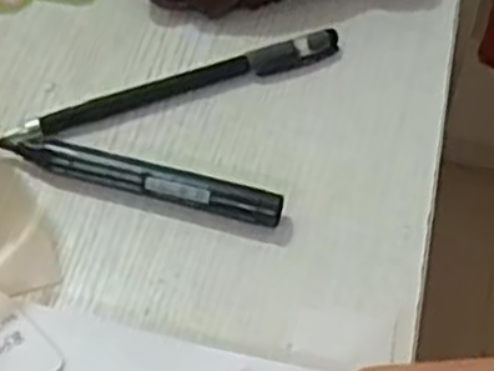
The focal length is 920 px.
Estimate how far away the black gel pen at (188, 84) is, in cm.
40.8
